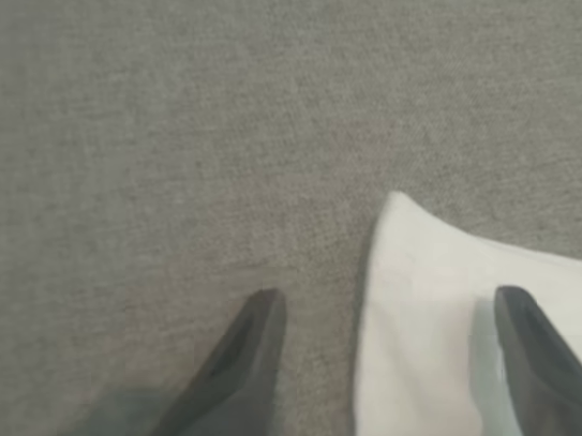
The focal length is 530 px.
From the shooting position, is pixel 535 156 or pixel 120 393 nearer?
pixel 120 393

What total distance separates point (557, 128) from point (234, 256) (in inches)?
3.72

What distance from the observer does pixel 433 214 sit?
4.68 inches

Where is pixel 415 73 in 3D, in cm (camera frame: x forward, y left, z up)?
(14.0, -3.3, 3.8)

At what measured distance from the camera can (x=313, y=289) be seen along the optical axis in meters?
0.11

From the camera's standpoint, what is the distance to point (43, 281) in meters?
0.10

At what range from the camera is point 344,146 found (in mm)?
126

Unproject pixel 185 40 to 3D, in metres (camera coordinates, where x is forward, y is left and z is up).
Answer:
(0.137, 0.024, 0.042)

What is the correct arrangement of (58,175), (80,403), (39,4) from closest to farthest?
(80,403) → (58,175) → (39,4)

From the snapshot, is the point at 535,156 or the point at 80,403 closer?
the point at 80,403

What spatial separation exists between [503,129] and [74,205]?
0.334 feet

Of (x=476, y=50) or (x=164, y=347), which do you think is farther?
(x=476, y=50)

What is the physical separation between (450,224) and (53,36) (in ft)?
0.33

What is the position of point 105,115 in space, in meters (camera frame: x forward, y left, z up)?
(0.124, 0.038, 0.021)

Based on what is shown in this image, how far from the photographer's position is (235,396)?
77mm

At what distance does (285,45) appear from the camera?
139 millimetres

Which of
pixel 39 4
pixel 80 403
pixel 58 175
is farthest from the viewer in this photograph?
pixel 39 4

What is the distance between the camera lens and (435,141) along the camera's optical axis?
130 mm

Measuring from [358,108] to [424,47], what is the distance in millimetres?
31

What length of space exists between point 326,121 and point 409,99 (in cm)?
2.4

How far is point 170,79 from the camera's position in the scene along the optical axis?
0.13 m

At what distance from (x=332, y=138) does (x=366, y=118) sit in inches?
0.43

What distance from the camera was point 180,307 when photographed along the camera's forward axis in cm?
10.4
